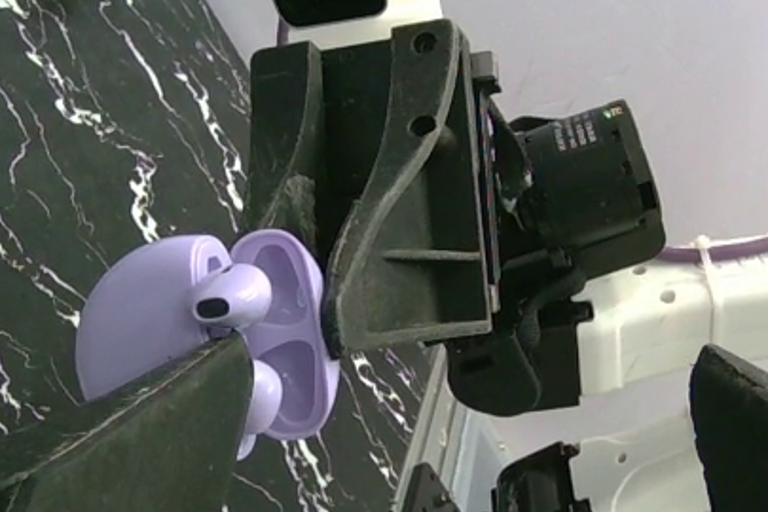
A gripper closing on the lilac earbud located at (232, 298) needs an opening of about 0.016 m.
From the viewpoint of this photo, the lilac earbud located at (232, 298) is 0.143 m away.
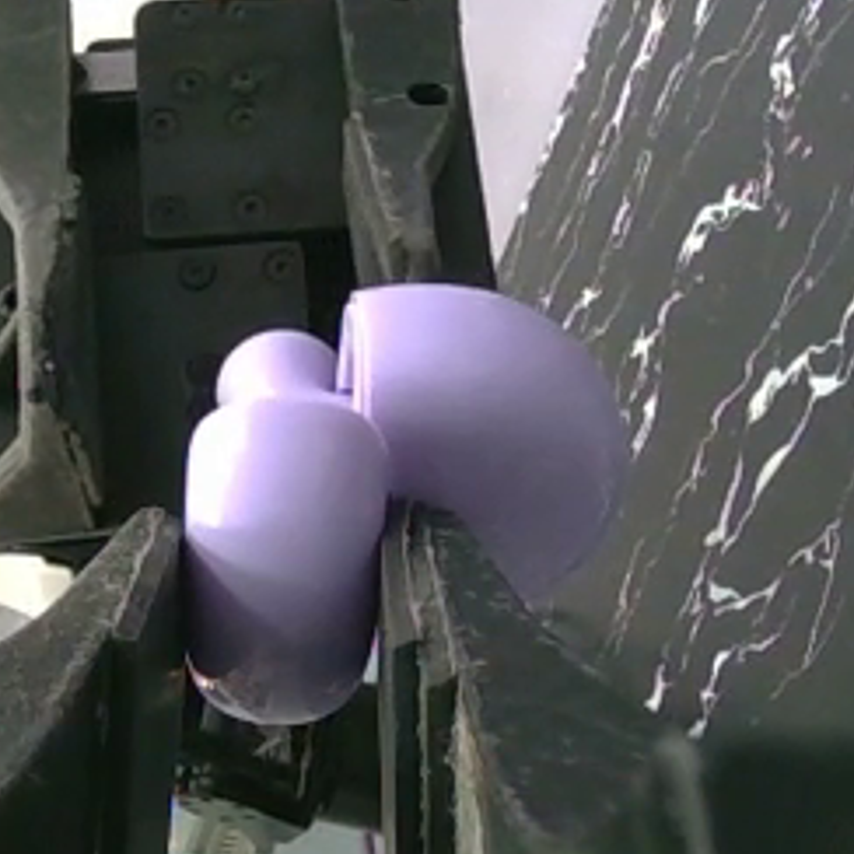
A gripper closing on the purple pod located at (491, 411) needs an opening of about 0.024 m.
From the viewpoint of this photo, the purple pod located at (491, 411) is 0.138 m away.
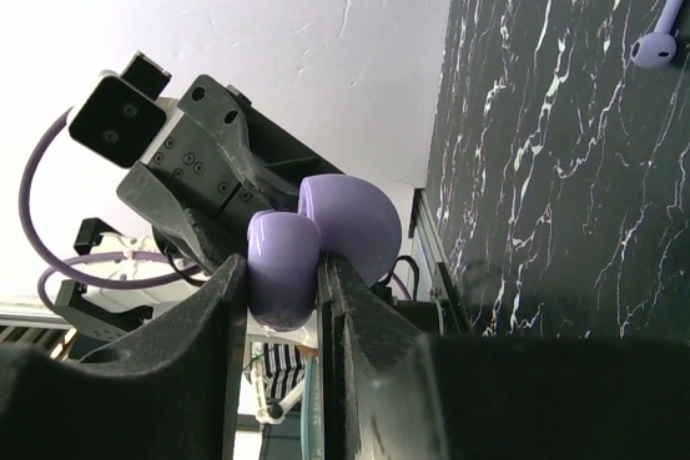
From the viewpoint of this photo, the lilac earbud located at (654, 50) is 0.208 m away.
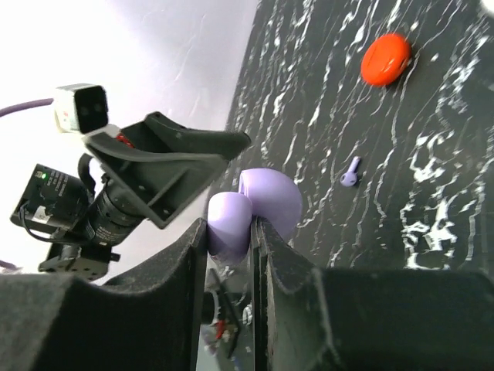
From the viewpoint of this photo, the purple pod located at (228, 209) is 0.129 m away.
